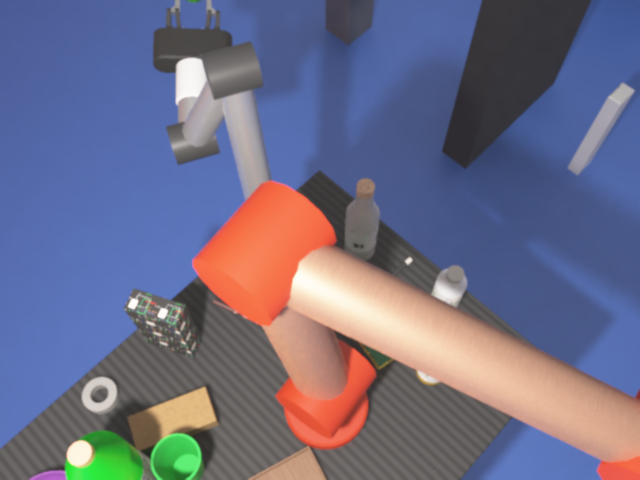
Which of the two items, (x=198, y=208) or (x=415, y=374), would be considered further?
(x=198, y=208)

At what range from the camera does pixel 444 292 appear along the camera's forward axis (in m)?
1.21

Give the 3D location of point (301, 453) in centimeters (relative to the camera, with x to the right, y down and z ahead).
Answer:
(-3.1, 36.3, 116.8)

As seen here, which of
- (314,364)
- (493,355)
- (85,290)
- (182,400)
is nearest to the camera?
(493,355)

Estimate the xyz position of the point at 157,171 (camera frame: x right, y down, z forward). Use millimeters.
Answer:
(-586, -247, 2479)

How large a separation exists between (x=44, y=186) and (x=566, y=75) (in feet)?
6.57

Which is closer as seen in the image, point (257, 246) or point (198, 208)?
point (257, 246)

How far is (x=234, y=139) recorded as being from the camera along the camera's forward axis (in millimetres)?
1089

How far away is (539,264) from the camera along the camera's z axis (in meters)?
2.30

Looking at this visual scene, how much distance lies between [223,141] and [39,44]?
2.964 ft

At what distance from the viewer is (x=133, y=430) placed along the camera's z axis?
115.6 cm

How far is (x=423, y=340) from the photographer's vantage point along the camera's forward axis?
746 millimetres

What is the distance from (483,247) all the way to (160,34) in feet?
4.76

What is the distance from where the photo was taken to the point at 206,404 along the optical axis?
1.18 m

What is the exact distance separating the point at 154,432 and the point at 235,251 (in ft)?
1.90

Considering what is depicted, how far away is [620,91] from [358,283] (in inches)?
67.47

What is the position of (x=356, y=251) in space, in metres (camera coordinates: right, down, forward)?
(0.069, 0.022, 1.296)

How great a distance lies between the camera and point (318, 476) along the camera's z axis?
1.15m

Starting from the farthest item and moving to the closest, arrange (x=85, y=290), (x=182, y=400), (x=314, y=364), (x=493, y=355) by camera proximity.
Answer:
(x=85, y=290) > (x=182, y=400) > (x=314, y=364) > (x=493, y=355)

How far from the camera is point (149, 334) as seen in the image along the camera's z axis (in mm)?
1200

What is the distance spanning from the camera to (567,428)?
0.78 metres

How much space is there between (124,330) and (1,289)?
17.71 inches

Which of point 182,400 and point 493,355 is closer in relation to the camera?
point 493,355
